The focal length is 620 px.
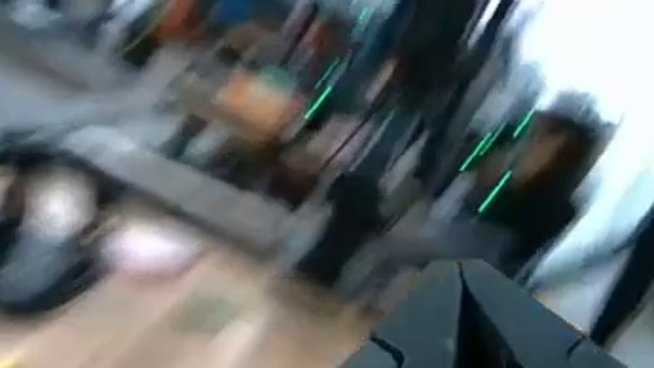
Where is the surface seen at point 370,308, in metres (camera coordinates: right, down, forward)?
(0.058, 0.159, 0.787)

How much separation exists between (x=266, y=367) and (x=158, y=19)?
5.013 meters

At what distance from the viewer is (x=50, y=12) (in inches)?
208.32

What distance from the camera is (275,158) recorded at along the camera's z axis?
6.129ft

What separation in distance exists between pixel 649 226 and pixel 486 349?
0.757 m

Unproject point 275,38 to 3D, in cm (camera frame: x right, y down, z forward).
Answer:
(-39.1, -115.5, 498.5)

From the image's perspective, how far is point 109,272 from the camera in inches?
24.23

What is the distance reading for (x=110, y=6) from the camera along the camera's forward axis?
523.4 centimetres

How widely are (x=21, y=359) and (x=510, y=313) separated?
1.452ft

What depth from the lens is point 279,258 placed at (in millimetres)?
793

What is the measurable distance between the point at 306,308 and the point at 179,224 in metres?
0.196

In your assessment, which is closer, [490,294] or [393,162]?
[490,294]

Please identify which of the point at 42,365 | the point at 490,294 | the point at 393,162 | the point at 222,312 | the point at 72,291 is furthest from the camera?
the point at 393,162

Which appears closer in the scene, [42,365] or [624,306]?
[42,365]

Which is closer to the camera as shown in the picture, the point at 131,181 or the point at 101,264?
the point at 101,264

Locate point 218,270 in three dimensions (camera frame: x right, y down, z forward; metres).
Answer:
(-0.122, 0.100, 0.736)

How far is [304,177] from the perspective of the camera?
187.5 centimetres

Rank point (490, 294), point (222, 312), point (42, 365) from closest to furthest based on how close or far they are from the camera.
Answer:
point (490, 294)
point (42, 365)
point (222, 312)

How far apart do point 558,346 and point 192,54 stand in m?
5.327

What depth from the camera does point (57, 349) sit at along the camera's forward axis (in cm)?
46.9

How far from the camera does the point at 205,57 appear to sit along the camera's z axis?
515.4cm

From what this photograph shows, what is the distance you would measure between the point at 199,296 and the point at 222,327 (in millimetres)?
54

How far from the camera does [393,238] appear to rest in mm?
764
